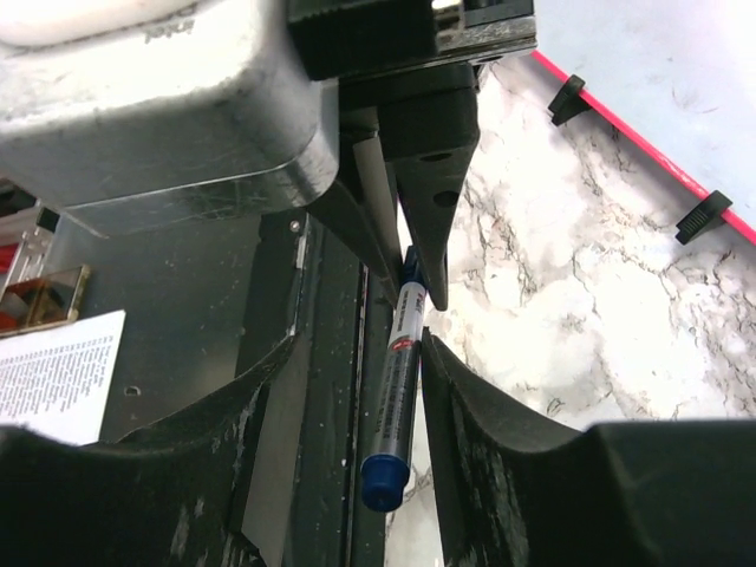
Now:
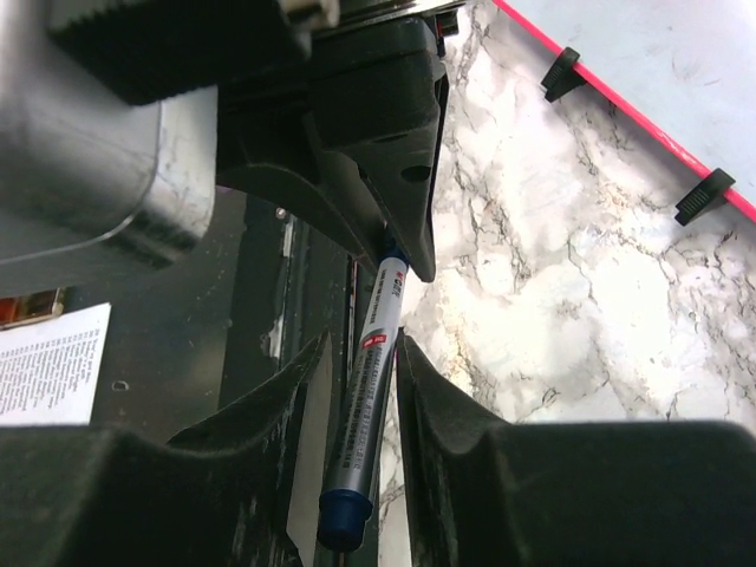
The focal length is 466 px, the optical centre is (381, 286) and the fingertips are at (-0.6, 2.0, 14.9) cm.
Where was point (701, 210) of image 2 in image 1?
[700, 230]
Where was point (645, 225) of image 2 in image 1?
[647, 243]
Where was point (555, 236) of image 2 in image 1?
[560, 253]
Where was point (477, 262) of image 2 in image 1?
[485, 277]
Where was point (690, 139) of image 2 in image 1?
[689, 163]
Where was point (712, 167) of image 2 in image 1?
[711, 189]
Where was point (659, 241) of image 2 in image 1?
[661, 259]
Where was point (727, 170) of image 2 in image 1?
[724, 192]
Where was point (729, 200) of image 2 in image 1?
[727, 220]
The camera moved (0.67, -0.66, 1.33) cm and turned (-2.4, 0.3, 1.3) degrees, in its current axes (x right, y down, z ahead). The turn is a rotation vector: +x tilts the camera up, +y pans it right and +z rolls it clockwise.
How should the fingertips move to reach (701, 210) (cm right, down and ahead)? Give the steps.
Match in image 1: (700, 230)
Lens distortion: small
Corrected for the turn = (700, 230) rotated by (2.4, -0.3, -1.3) degrees = (697, 203)
Disparity in y = 203 - 210 = -7 px, too small to triangulate
Depth: about 28.0 cm
Right of the camera: about 19.5 cm
Down from the camera: about -4.6 cm
From the fingertips = (right, down, depth) - fingertips = (19.5, -4.6, 28.0) - (-0.6, 2.0, 14.9) = (20.1, -6.6, 13.1) cm
Would the fingertips close on that exact spot? no
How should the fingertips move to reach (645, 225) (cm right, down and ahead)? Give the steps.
Match in image 1: (647, 243)
Lens distortion: small
Corrected for the turn = (647, 243) rotated by (2.4, -0.3, -1.3) degrees = (644, 217)
Disparity in y = 217 - 225 = -8 px, too small to triangulate
Depth: about 31.9 cm
Right of the camera: about 18.3 cm
Down from the camera: about -4.2 cm
From the fingertips = (right, down, depth) - fingertips = (18.3, -4.2, 31.9) - (-0.6, 2.0, 14.9) = (18.9, -6.2, 17.0) cm
Would the fingertips close on that exact spot? no
